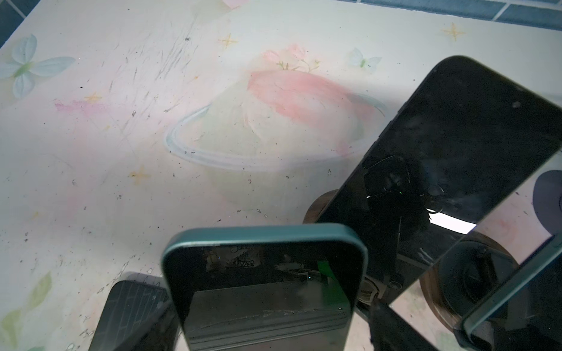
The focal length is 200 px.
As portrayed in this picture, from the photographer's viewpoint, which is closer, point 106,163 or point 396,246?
point 396,246

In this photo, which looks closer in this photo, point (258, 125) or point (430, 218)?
point (430, 218)

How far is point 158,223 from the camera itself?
208mm

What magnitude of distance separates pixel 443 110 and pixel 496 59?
0.301 meters

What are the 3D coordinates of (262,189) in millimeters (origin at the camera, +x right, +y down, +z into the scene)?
(-22, 16, 225)

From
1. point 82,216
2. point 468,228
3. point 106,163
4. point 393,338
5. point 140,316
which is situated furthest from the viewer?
point 106,163

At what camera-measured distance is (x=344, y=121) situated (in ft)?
0.863

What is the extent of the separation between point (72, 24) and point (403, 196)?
1.662 feet

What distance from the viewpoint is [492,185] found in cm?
11.7

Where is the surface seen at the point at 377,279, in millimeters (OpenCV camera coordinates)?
(65, 66, 135)

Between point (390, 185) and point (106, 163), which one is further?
point (106, 163)

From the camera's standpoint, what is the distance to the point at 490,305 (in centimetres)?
13.3

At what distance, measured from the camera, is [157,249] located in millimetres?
198

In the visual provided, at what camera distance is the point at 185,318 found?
0.239 ft

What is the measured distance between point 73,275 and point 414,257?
0.989 feet

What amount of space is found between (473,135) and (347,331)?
11.7cm

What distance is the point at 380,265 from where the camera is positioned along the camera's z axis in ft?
0.440

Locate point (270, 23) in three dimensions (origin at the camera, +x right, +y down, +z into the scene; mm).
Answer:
(-18, -218, 331)

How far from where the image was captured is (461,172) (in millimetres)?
120

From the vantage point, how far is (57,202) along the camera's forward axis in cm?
21.4

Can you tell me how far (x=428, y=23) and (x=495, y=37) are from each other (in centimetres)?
9.1

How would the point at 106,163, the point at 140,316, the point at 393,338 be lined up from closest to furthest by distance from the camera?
1. the point at 393,338
2. the point at 140,316
3. the point at 106,163

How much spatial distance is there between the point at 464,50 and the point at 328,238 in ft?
1.290
